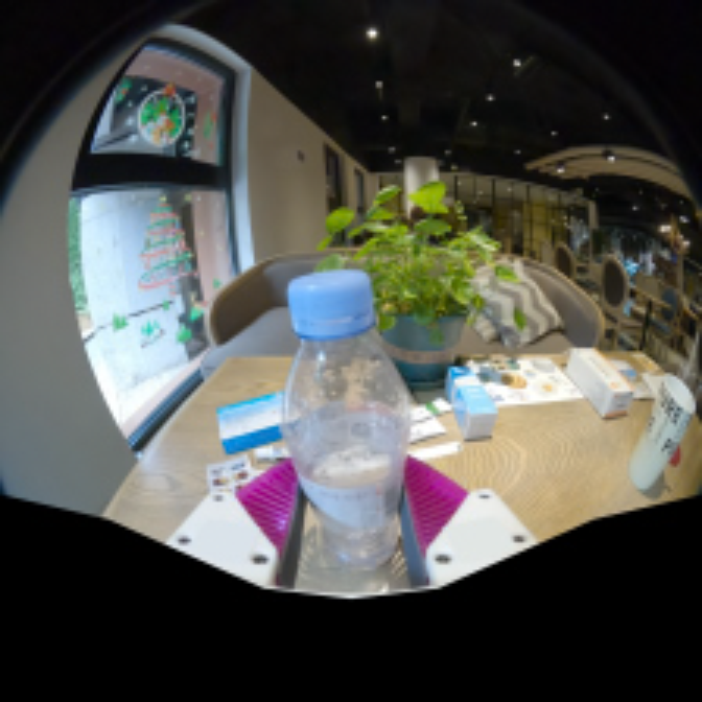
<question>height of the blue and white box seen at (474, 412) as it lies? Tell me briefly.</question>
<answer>It stands 0.042 m high.</answer>
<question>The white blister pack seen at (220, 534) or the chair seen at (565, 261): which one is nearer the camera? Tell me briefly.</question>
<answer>The white blister pack is nearer the lens.</answer>
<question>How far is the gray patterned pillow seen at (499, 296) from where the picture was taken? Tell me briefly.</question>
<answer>Depth: 1.075 m.</answer>
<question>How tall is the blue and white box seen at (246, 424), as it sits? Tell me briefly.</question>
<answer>It stands 0.026 m high.</answer>
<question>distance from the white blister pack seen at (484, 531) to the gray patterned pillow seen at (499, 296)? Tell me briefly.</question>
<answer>Close to 1.211 m.</answer>
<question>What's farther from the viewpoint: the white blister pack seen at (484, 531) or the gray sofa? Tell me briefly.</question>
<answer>The gray sofa is more distant.</answer>
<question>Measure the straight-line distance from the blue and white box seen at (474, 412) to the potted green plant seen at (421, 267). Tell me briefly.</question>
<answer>roughly 0.188 m</answer>
